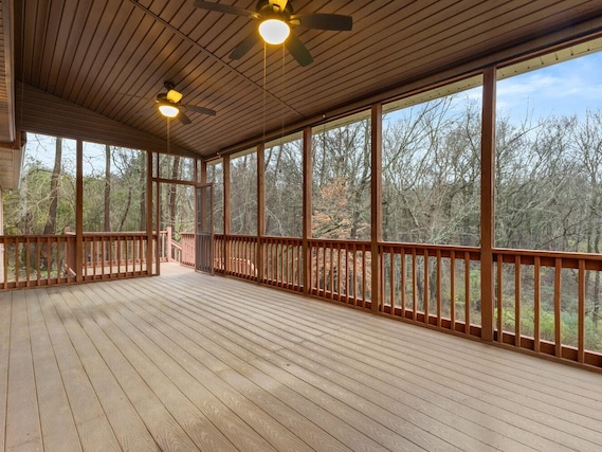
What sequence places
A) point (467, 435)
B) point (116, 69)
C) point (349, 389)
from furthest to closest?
1. point (116, 69)
2. point (349, 389)
3. point (467, 435)

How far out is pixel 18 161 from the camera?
6.11 m

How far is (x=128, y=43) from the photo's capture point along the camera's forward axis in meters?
3.93

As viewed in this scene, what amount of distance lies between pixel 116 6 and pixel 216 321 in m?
3.58

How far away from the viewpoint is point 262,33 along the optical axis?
256 centimetres

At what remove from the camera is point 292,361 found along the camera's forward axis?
256 cm

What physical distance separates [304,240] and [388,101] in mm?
2333

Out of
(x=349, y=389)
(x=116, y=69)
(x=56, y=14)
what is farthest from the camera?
(x=116, y=69)

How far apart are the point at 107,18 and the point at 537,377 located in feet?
17.7

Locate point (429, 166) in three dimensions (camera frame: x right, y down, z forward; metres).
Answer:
(2.75, -1.28, 6.83)

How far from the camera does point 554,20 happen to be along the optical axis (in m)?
2.61

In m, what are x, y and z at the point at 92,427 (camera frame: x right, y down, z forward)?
(-1.13, 1.09, 1.69)

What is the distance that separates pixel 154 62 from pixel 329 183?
481cm

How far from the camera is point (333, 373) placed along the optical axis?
2352 millimetres

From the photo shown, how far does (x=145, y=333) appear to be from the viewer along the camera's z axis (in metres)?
3.14

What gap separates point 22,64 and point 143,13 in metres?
2.81

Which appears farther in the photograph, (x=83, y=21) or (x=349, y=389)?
(x=83, y=21)

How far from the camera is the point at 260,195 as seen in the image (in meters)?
5.87

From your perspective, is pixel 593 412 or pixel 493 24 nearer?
pixel 593 412

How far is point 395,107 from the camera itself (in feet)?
13.9

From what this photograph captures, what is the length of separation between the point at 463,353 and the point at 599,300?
376 centimetres

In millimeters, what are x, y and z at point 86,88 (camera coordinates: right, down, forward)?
(-3583, -2292, 5198)
